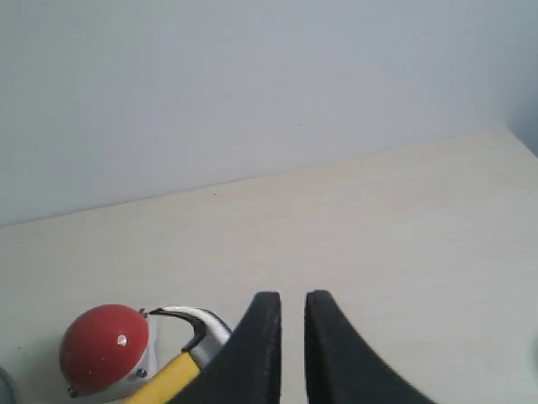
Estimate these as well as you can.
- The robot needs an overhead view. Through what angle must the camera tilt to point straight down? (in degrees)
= 49
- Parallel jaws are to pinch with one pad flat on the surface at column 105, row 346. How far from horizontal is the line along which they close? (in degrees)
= 50
